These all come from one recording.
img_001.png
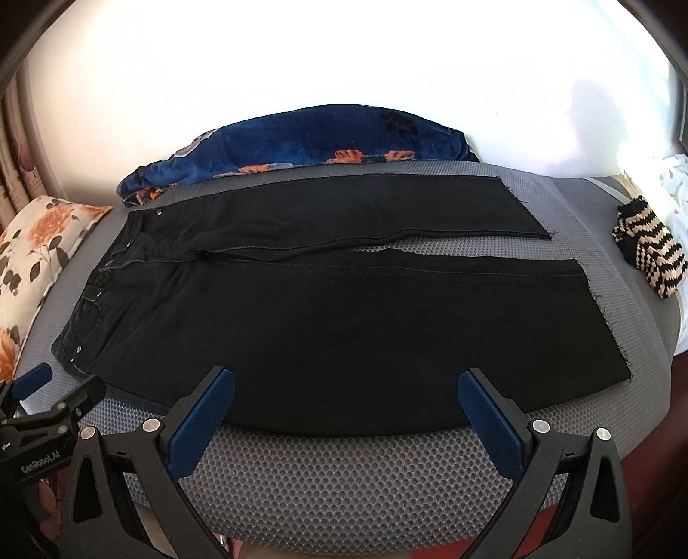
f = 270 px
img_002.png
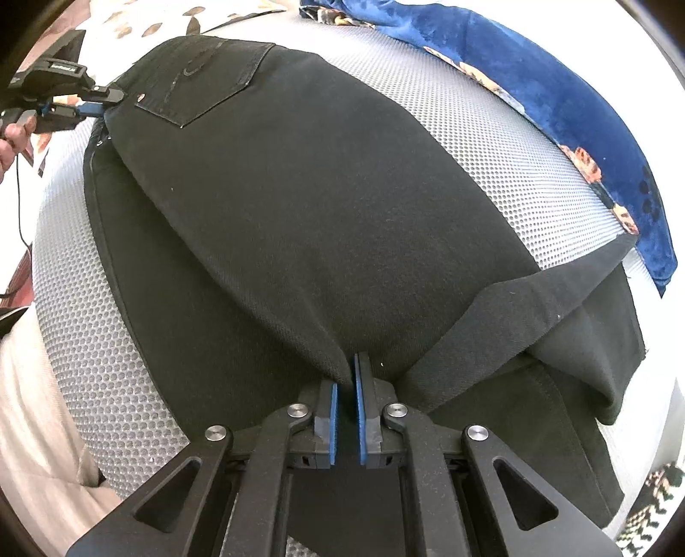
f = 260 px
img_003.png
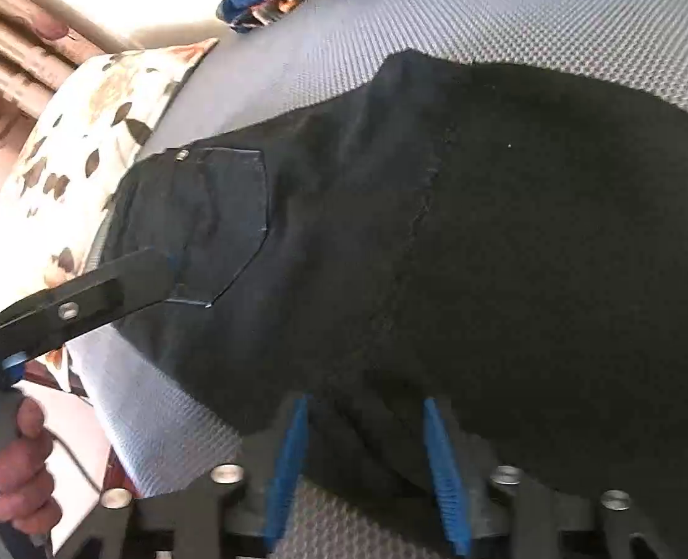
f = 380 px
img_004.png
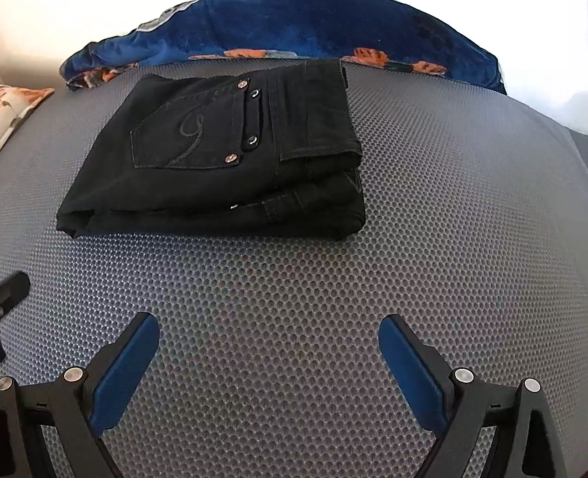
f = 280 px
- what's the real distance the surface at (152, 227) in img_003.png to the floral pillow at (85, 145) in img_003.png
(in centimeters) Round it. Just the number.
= 43
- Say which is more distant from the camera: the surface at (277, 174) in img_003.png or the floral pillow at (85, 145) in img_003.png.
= floral pillow at (85, 145) in img_003.png
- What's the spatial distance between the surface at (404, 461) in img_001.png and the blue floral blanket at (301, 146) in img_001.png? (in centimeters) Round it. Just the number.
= 51
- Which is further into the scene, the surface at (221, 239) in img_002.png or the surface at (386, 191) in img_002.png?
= surface at (386, 191) in img_002.png
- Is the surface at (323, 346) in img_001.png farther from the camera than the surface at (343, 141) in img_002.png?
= Yes
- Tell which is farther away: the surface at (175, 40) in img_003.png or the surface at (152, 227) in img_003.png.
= surface at (175, 40) in img_003.png
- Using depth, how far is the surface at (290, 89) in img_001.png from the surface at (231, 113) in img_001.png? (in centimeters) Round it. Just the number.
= 15
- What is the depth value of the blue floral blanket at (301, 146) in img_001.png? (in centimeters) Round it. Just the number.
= 45
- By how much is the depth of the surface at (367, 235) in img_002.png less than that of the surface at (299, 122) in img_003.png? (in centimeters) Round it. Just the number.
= 11
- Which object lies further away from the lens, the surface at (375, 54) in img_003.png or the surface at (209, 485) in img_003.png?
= surface at (375, 54) in img_003.png
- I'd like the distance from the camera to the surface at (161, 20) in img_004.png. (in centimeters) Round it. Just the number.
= 32
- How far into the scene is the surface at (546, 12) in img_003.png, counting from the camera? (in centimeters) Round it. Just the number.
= 19
